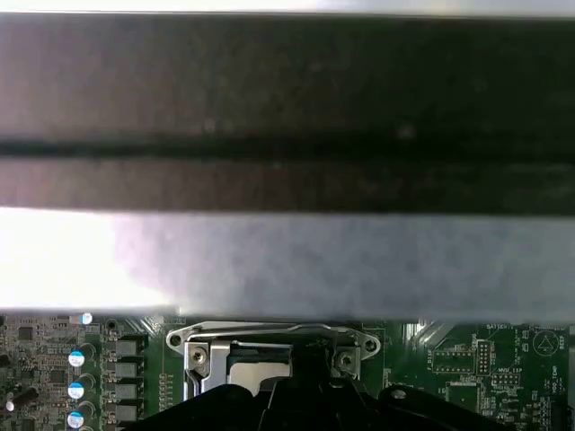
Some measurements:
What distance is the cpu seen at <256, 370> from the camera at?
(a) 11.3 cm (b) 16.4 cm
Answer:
b
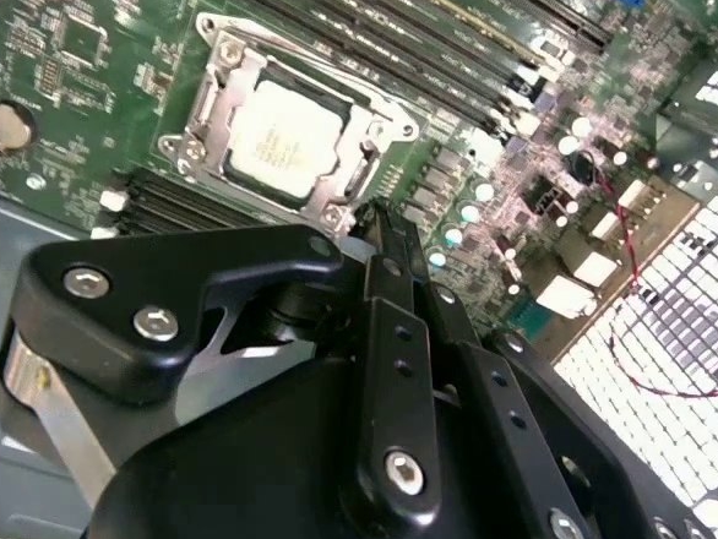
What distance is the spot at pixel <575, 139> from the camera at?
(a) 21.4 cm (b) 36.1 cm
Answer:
a
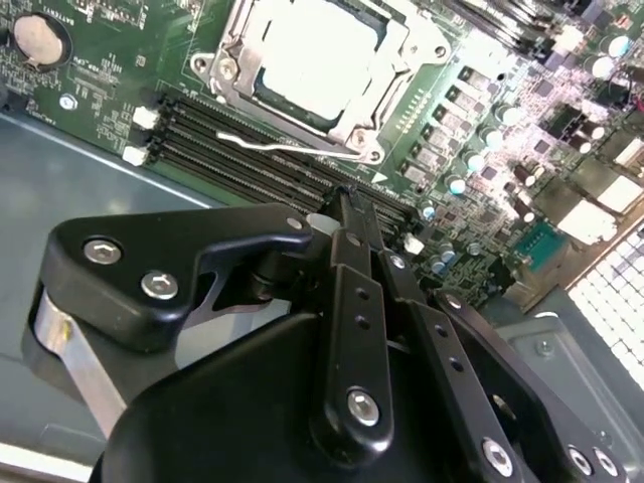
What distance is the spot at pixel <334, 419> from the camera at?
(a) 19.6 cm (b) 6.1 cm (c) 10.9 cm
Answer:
b
